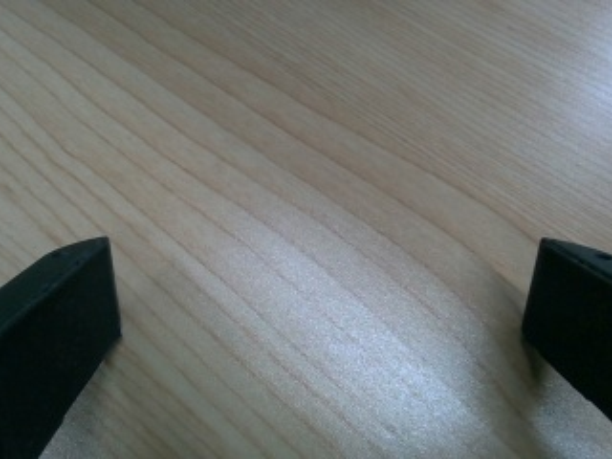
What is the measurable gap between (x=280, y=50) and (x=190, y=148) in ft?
0.156

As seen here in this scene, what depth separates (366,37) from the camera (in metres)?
0.142

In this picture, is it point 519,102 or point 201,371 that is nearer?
point 201,371

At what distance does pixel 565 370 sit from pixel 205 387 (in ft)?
0.241

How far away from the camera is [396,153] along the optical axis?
0.122 meters

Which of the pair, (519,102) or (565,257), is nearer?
(565,257)

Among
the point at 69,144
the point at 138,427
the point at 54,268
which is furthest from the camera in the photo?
the point at 69,144

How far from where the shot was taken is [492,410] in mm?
96

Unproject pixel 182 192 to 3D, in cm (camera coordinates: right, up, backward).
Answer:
(-3.4, 1.0, -11.3)

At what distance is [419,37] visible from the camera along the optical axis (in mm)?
143

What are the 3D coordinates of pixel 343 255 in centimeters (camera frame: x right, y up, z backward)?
(0.9, -0.7, -10.8)

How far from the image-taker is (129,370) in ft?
0.309

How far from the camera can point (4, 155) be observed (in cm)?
11.5

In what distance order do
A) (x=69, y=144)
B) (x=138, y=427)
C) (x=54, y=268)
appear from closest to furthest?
(x=54, y=268) < (x=138, y=427) < (x=69, y=144)

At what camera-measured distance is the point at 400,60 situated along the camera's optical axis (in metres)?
0.138

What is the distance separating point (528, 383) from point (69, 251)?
0.336 feet

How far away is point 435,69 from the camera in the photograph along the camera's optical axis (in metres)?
0.137

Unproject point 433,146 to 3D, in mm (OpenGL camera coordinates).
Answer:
(37, 24, -124)

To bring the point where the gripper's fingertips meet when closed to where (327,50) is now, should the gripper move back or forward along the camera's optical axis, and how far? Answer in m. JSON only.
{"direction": "forward", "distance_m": 0.026}

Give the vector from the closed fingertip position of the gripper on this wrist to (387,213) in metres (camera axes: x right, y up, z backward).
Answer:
(0.019, 0.011, -0.001)

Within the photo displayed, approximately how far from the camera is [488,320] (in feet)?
0.340

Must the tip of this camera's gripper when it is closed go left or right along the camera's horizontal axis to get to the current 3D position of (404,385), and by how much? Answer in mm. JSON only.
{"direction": "right", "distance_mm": 20}

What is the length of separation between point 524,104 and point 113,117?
4.99 inches

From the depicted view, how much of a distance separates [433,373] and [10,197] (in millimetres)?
119

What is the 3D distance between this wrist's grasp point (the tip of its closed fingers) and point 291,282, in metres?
0.012

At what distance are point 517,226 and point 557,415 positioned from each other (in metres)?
0.046

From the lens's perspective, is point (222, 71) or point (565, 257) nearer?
point (565, 257)
